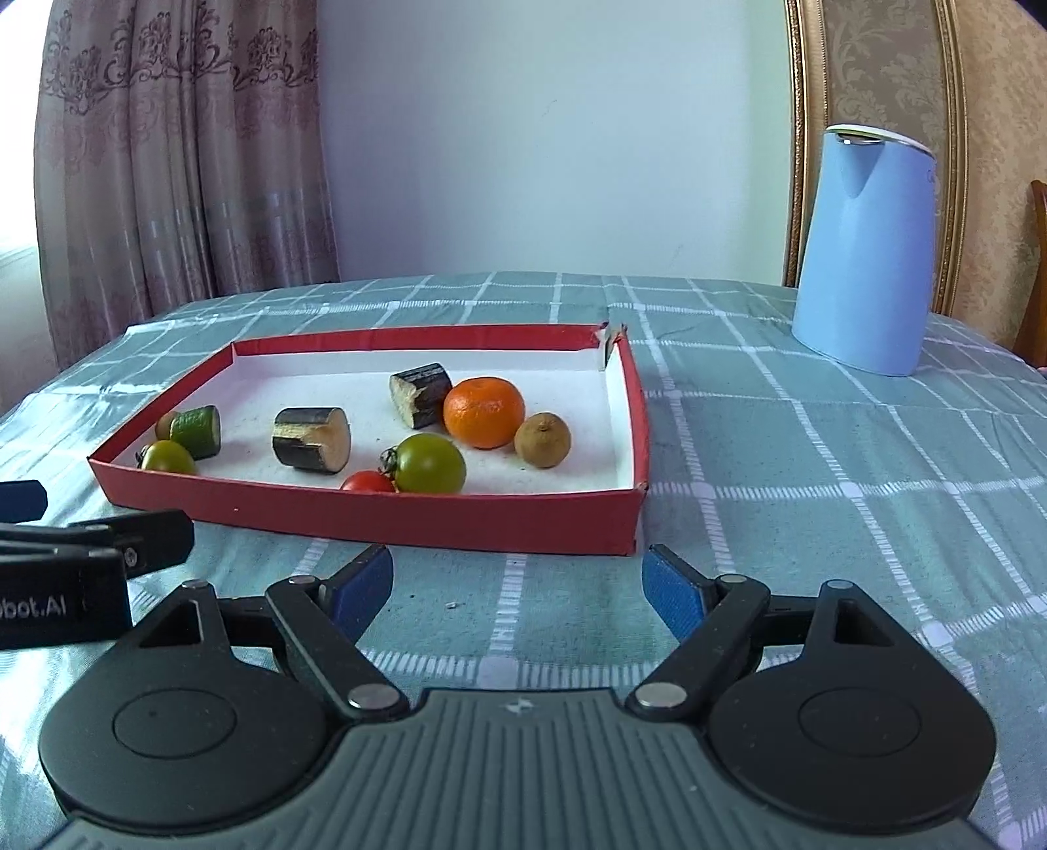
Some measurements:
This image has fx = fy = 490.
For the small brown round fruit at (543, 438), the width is 2.8 centimetres.
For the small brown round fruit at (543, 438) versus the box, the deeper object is the box.
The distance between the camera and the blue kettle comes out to 34.4 centimetres.
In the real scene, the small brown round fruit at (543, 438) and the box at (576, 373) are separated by 11.9 centimetres, point to point.
